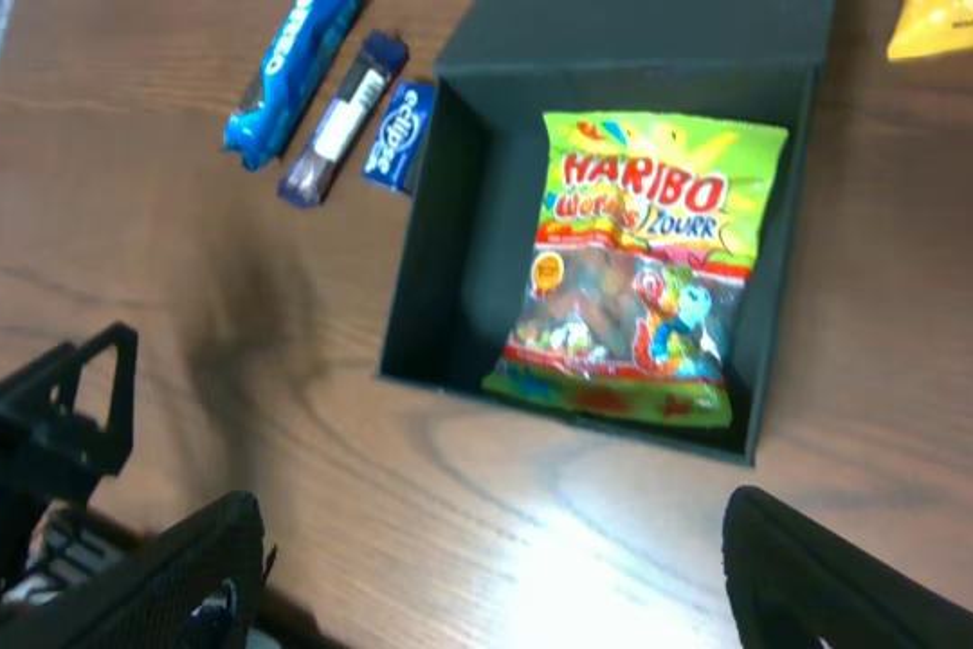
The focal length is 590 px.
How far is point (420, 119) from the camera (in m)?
0.409
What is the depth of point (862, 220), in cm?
30.9
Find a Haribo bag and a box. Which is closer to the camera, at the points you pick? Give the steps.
Haribo bag: at (660, 179), depth ≈ 33.1 cm
Box: at (719, 60), depth ≈ 27.1 cm
Comparison: 27.1 < 33.1
Closer: box
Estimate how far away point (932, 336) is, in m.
0.289
